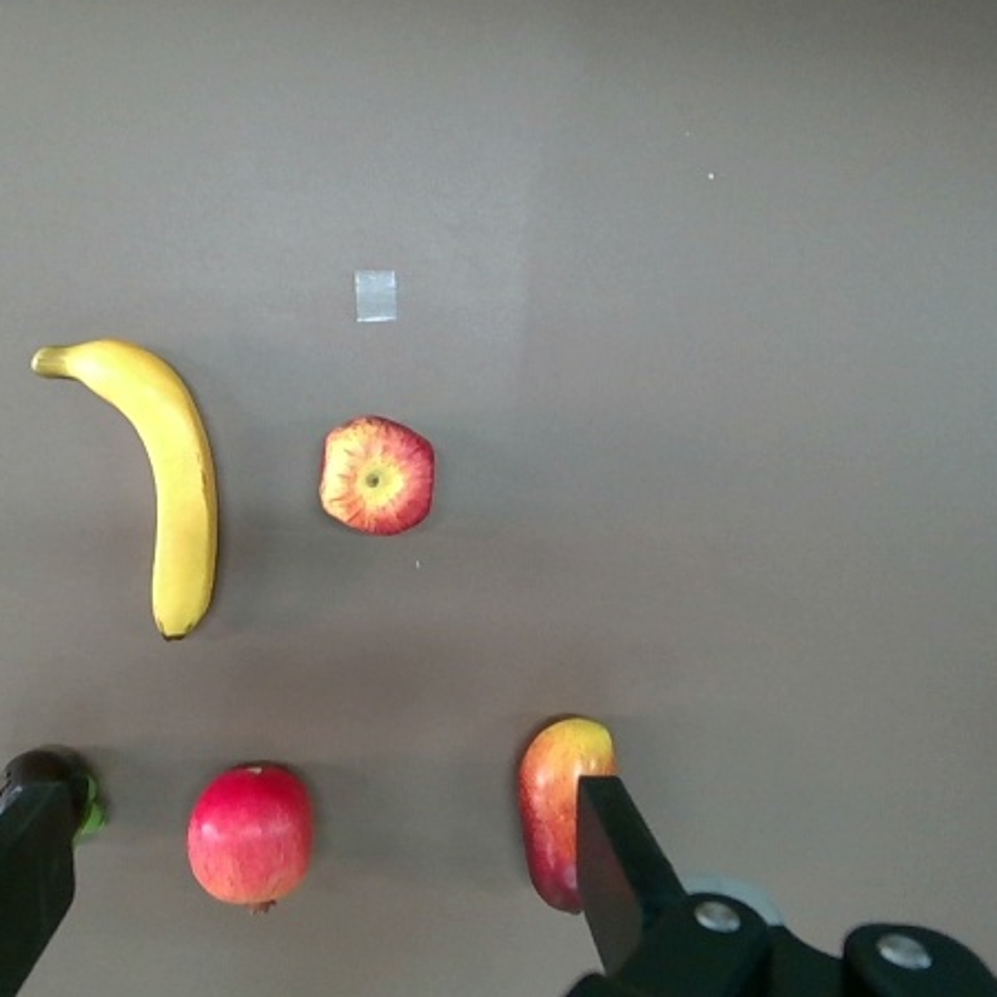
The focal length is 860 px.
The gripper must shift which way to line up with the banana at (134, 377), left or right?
left
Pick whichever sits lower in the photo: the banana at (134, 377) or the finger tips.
the finger tips
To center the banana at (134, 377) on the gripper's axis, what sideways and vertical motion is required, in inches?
left by 5.3 inches, up by 3.5 inches
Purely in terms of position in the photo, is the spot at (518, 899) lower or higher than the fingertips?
lower
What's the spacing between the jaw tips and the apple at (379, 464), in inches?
12.6 inches
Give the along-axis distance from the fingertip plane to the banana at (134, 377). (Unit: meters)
0.340 meters
